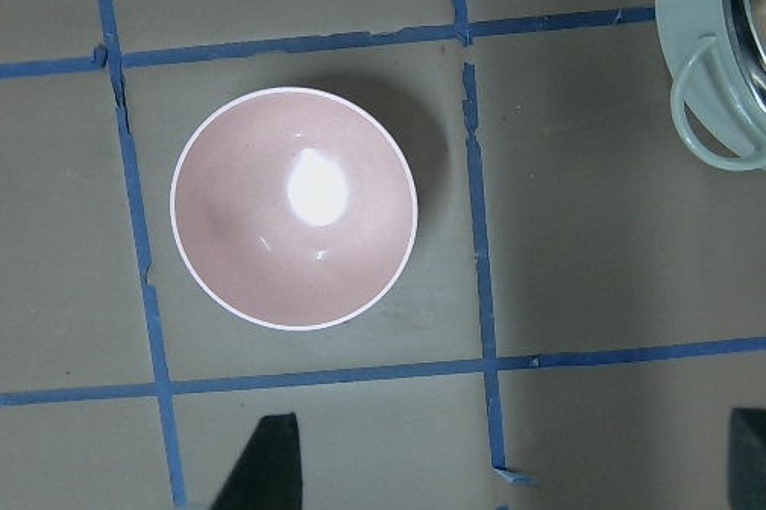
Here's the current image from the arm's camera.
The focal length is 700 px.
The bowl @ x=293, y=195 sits 13.8 in from the gripper's fingertips.
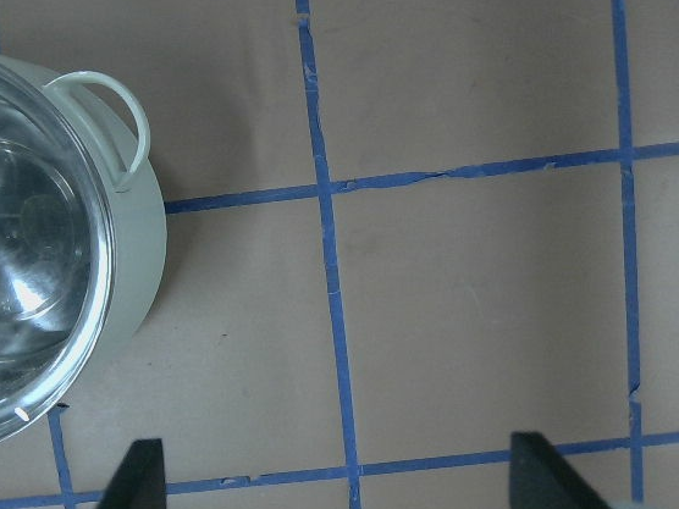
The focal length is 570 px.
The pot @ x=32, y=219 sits 13.2 in from the gripper's fingertips.
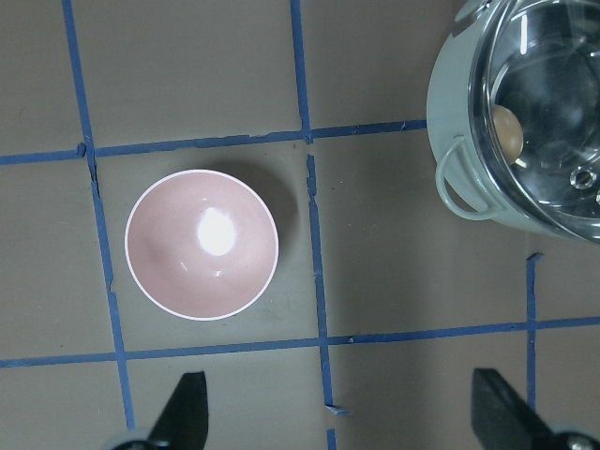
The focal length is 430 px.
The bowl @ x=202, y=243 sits 13.7 in from the gripper's fingertips.
